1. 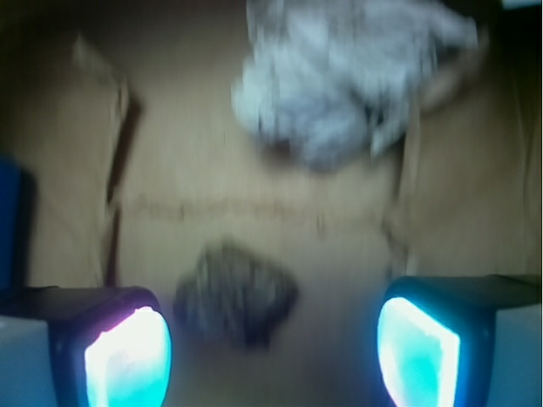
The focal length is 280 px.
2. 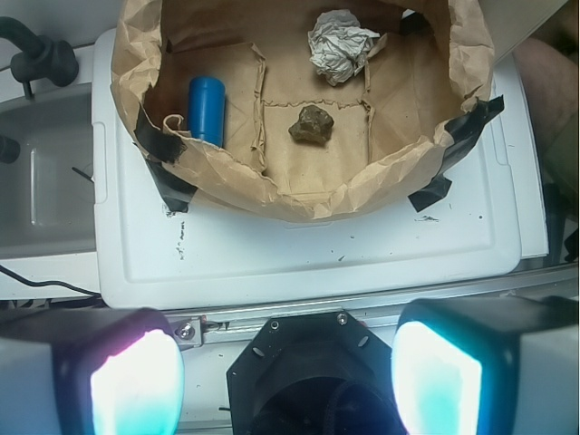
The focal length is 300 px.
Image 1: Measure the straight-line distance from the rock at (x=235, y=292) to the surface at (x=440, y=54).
I'd say 8.5 cm.

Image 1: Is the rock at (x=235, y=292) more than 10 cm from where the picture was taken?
nope

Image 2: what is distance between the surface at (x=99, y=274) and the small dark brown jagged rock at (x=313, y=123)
It comes to 24.9 cm.

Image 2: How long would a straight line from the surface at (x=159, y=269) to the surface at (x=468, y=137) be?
They're about 26.9 cm apart.

